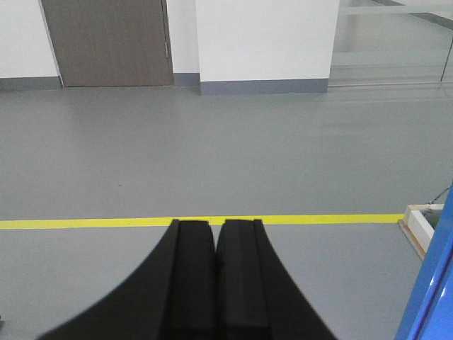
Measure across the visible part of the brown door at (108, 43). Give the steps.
Actual size ~ 93.0 cm
Edges: (52, 43), (170, 43)
Size in the image = 170 - 52 = 118 px
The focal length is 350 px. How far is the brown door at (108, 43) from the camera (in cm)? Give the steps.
Depth = focal length * actual size / size in the image = 350 * 93.0 / 118 = 275.8 cm
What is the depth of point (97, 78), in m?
2.914
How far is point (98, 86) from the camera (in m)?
2.951
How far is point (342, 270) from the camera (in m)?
1.210
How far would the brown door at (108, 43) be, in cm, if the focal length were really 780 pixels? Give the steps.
Depth = focal length * actual size / size in the image = 780 * 93.0 / 118 = 614.7 cm
